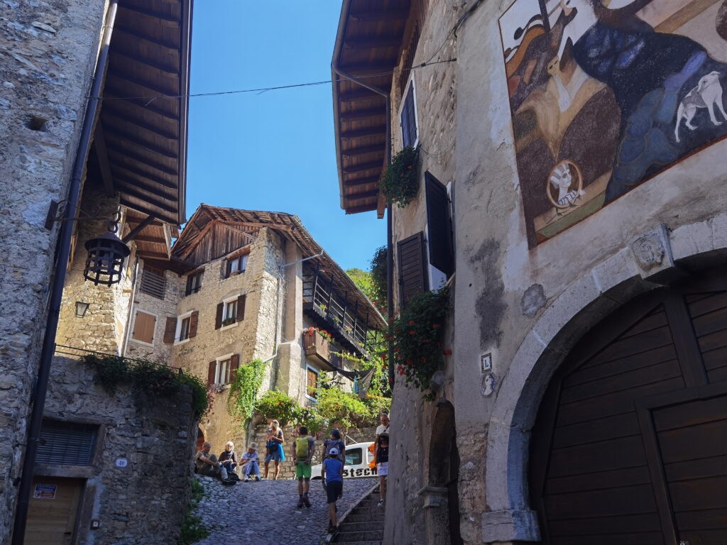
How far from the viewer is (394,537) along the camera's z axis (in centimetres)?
845

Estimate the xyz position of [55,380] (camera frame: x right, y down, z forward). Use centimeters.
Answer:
(-471, 164, 983)

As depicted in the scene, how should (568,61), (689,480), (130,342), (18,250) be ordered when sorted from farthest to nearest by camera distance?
(130,342) → (18,250) → (568,61) → (689,480)

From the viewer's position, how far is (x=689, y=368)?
4.37 metres

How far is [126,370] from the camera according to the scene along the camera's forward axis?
34.7 feet

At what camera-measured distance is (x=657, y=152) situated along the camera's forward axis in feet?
15.5

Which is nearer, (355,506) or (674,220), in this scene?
(674,220)

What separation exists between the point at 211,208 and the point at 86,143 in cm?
1740

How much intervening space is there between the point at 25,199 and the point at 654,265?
264 inches

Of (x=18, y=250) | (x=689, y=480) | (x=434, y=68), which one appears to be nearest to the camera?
(x=689, y=480)

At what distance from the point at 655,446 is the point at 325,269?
22400 millimetres

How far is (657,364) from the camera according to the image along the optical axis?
4621mm

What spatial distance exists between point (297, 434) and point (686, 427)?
54.1 ft

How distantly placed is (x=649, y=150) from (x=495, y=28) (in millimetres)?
3144

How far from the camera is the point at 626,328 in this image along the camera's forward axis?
4930 mm

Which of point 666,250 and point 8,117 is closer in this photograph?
point 666,250

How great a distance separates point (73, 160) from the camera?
8.70 meters

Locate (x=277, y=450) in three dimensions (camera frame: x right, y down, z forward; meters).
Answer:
(-2.14, 4.44, 16.08)

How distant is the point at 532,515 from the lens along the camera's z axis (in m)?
5.14

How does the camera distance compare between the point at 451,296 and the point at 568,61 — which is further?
the point at 451,296

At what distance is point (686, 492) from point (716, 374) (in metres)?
0.80

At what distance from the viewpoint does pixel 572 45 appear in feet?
19.2

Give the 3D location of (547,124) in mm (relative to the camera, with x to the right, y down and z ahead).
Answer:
(1708, -1372, 5969)
